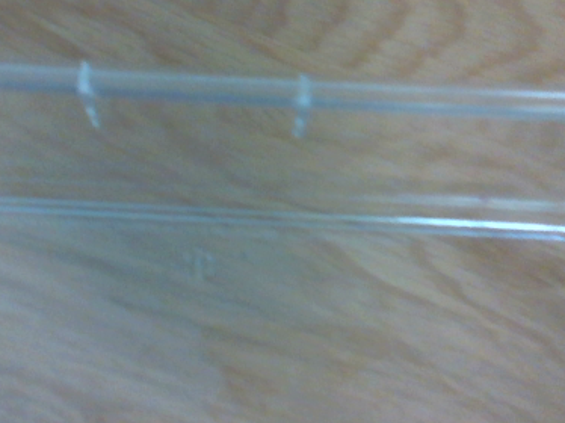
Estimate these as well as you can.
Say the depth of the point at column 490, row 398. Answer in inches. 11.1 inches
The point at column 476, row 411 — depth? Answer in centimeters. 28.2 centimeters
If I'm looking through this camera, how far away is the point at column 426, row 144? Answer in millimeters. 289 millimeters
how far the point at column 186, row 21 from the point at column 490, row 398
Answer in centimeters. 15.0 centimeters
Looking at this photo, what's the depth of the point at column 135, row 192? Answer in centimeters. 28.4 centimeters
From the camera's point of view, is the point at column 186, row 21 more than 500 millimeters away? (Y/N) N
